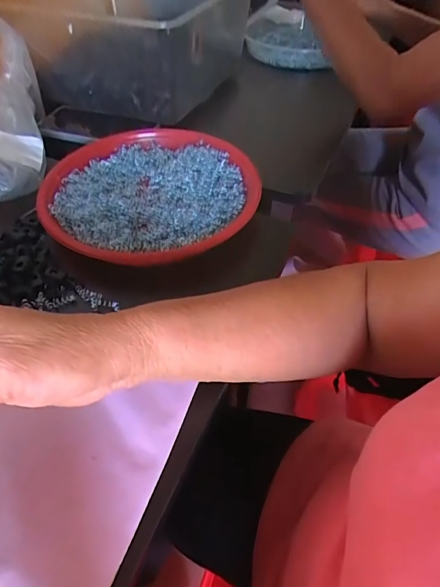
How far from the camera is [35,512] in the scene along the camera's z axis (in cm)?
26.4

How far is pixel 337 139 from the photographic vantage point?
0.882 meters

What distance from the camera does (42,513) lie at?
0.263 metres

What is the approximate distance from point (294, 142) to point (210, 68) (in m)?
0.254

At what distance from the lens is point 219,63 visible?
0.761 meters

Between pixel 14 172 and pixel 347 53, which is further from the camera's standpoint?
pixel 347 53

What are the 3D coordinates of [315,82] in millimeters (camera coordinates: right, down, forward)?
(167, -367, 725)

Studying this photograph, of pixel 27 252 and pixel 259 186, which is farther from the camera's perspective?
pixel 259 186

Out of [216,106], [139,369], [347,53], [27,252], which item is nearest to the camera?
[139,369]

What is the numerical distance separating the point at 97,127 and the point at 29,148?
0.520 feet

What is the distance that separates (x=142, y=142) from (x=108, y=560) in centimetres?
44.8

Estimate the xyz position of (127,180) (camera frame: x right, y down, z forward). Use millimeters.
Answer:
(-110, -134, 493)

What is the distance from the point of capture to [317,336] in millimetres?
306

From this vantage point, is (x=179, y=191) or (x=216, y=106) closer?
(x=179, y=191)

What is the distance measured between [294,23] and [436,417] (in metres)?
0.889

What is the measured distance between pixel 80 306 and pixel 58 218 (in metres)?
0.110

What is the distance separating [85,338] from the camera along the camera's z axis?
228mm

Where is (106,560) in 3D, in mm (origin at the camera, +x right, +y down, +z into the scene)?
(-68, 159, 248)

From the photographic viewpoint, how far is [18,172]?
0.454 m

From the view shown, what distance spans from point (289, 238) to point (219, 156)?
131 millimetres

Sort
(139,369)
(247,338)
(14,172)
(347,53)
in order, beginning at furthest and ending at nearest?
(347,53) → (14,172) → (247,338) → (139,369)

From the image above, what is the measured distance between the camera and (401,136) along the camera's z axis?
894 mm

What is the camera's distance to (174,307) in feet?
0.887
